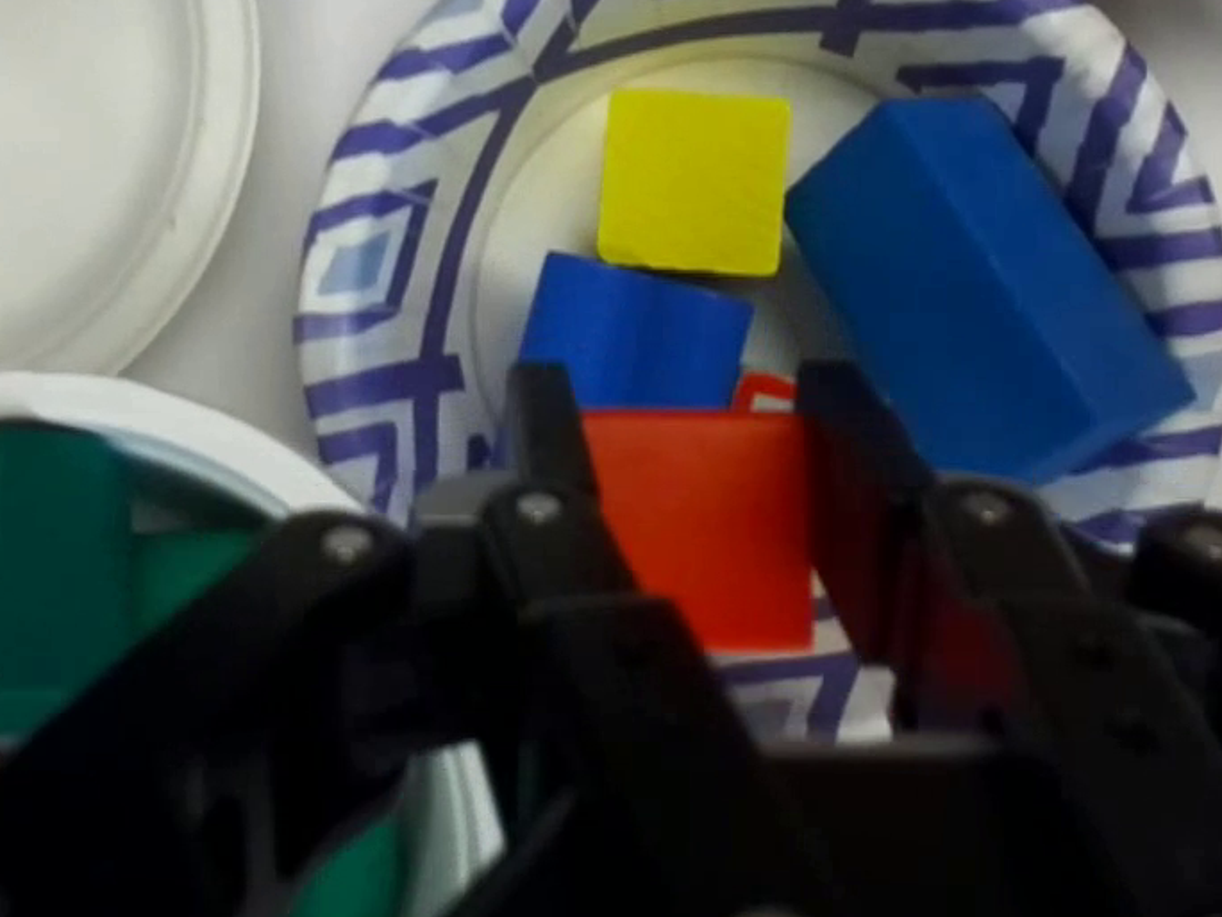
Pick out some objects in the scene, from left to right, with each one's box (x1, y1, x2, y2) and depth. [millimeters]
1. blue block: [518, 252, 752, 409]; 216 mm
2. yellow cube: [597, 89, 790, 277]; 219 mm
3. blue block: [784, 97, 1193, 484]; 202 mm

